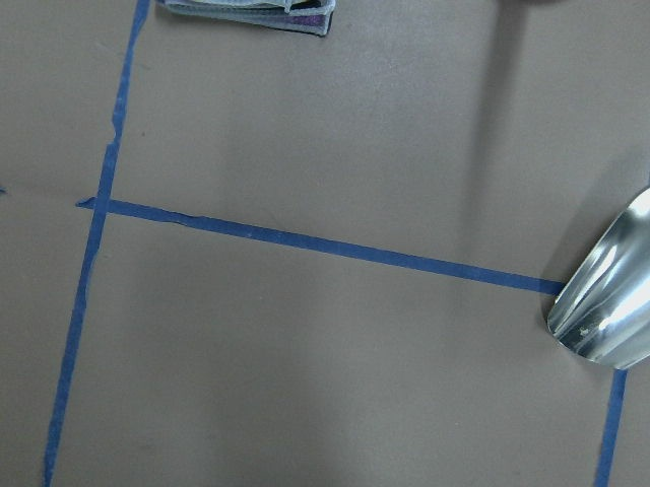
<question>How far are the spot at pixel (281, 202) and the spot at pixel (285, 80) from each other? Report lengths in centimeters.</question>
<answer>9.1 cm.</answer>
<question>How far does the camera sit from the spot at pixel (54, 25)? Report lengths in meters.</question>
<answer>0.354 m.</answer>
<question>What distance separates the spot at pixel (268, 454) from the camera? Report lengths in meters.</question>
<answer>0.345 m.</answer>
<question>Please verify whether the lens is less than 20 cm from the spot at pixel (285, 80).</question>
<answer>No.</answer>
